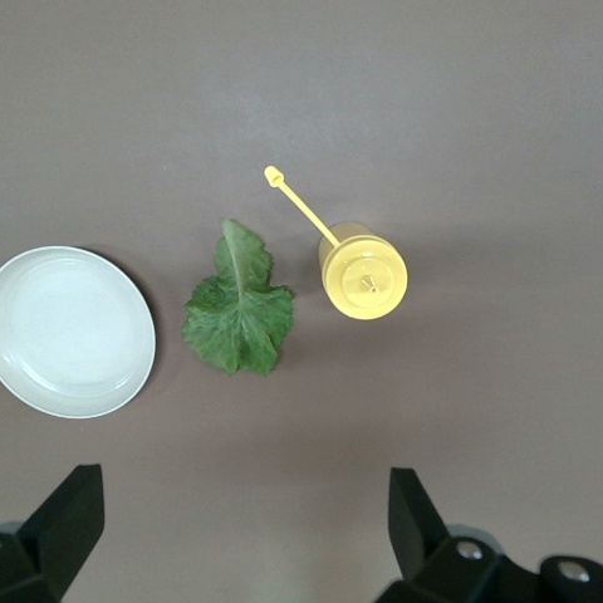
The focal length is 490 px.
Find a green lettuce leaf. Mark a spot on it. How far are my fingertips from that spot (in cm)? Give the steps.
Where the fingertips would meet: at (251, 480), depth ≈ 16.4 cm
Green lettuce leaf: at (236, 325), depth ≈ 52.9 cm
Ahead = object depth - fingertip depth = 52.9 - 16.4 = 36.5 cm
Right of the fingertips ≈ -4.0 cm
Down from the fingertips ≈ -3.5 cm
Straight-line distance = sqrt(ahead^2 + right^2 + down^2) = sqrt(36.5^2 + (-4.0)^2 + (-3.5)^2) = 36.9 cm
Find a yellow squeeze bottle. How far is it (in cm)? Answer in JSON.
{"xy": [364, 277], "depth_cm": 35.5}
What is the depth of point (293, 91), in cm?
48.8
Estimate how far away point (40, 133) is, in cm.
50.9
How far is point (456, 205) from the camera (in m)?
0.506
